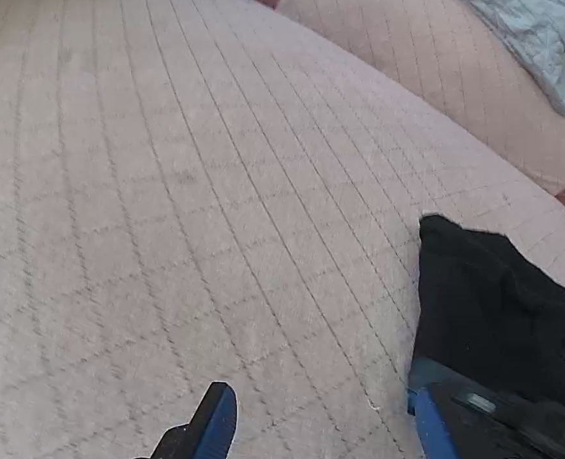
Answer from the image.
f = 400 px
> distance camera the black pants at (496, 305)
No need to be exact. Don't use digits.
two hundred eighty-six millimetres
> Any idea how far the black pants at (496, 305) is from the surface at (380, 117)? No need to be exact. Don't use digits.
two hundred seventy millimetres
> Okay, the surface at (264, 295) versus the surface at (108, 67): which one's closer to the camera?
the surface at (264, 295)
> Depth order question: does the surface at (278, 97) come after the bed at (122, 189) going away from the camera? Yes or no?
yes
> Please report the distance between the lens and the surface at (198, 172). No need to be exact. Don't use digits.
two hundred eighty-five millimetres
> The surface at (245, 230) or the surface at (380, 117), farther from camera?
the surface at (380, 117)
